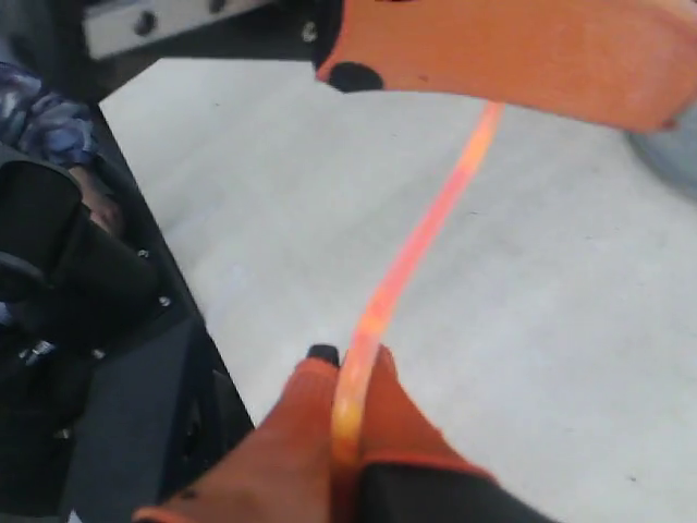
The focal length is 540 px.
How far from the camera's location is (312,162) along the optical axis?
54.0 centimetres

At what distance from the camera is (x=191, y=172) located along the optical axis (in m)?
0.61

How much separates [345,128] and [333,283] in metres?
0.19

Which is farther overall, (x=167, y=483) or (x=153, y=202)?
(x=153, y=202)

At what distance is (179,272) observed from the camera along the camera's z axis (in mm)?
492

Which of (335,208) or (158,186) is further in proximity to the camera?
(158,186)

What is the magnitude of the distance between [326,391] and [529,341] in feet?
0.96

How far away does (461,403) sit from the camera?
347 mm

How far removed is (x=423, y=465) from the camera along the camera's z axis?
7.1 centimetres

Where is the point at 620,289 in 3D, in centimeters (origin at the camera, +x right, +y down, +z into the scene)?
(17.7, 3.3, 35.1)

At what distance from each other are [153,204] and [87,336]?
0.695 feet

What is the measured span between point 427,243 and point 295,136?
22.2cm

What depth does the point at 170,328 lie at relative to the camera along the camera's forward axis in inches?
17.14

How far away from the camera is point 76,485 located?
38.6 cm

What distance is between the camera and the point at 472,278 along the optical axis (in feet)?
1.30

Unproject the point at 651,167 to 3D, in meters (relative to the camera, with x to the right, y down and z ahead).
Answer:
(0.220, -0.052, 0.392)

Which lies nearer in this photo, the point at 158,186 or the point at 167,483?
the point at 167,483

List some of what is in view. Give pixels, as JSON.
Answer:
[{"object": "stick", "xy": [419, 239]}]
